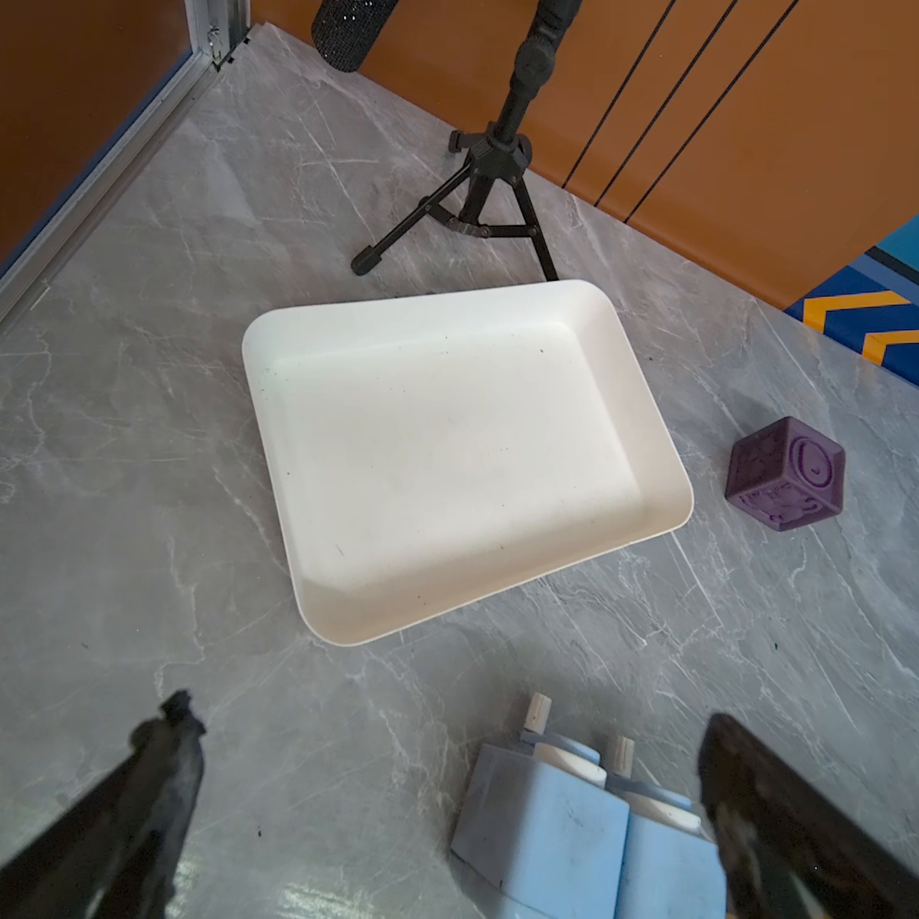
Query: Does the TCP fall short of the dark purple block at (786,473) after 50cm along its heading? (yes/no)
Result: no
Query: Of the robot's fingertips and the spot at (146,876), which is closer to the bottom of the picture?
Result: The spot at (146,876) is closer to the bottom edge than the robot's fingertips.
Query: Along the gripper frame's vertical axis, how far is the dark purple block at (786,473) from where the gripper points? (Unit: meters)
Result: Go 0.096m down.
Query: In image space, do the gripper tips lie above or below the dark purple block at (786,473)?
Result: In the picture, the gripper tips are below the dark purple block at (786,473).
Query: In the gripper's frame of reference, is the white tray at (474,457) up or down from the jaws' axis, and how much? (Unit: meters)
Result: It's 0.078m down in the gripper's frame.
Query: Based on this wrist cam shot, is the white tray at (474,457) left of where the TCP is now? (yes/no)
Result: no
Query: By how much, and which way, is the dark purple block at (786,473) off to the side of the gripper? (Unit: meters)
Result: That's 0.242m to the right.
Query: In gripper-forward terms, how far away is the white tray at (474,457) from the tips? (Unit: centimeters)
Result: 25.8cm along the approach axis.
